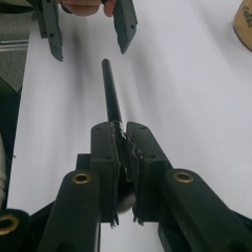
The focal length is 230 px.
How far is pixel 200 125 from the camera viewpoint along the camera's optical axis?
25.1 cm

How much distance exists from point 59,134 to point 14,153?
4.8 cm

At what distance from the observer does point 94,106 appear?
253 millimetres

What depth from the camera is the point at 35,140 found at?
0.741 feet

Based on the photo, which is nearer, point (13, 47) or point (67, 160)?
point (67, 160)

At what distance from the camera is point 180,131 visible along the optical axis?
9.65 inches

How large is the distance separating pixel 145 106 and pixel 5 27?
1.244 meters

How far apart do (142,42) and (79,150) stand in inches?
6.97

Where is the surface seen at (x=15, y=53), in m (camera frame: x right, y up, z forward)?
(-0.555, 0.367, 1.083)

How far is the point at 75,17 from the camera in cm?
33.3

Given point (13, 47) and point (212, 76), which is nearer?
point (212, 76)

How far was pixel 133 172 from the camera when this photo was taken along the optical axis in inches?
3.41

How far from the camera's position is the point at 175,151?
233 millimetres

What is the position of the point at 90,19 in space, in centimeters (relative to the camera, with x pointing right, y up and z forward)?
(-5.2, 15.7, 33.2)

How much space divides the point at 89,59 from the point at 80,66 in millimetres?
17

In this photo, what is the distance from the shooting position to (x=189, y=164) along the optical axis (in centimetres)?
22.7

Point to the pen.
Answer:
(110,91)

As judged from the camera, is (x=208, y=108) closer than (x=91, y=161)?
No
